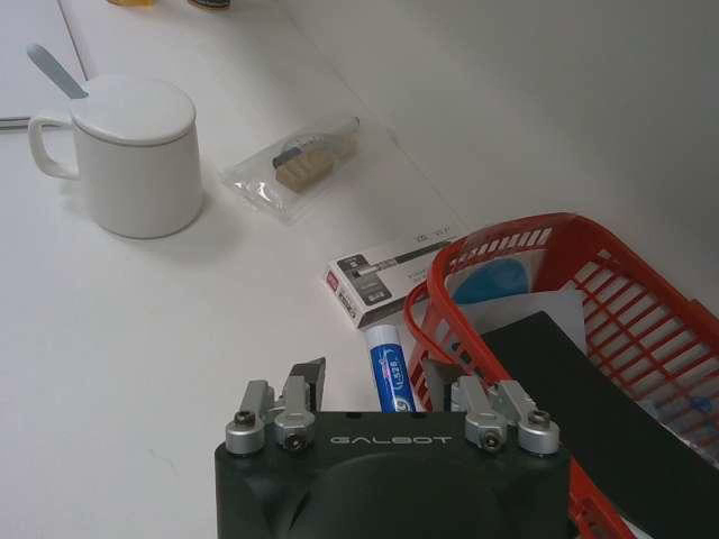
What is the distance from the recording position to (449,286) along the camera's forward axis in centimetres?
29.6

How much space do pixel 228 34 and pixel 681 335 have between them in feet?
2.083

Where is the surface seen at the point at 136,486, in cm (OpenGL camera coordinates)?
(-12.4, -12.2, -24.9)

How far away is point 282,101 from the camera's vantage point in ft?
1.767

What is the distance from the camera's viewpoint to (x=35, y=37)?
0.474m

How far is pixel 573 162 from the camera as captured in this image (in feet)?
1.156

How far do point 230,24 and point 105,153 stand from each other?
437 millimetres

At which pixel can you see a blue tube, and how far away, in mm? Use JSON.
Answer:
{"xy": [390, 375], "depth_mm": 195}

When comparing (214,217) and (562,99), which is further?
(214,217)

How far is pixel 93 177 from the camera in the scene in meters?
0.320

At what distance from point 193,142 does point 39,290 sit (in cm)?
15.3

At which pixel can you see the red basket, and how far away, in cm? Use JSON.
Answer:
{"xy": [629, 326], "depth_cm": 32.6}

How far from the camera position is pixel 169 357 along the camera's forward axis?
11.85 inches

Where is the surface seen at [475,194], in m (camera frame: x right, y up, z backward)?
(0.125, 0.081, -0.450)

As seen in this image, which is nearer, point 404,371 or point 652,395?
point 404,371

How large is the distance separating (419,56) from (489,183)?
0.164m

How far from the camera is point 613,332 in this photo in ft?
1.105

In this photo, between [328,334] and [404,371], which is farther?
[328,334]

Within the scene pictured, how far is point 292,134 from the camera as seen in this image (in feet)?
1.634
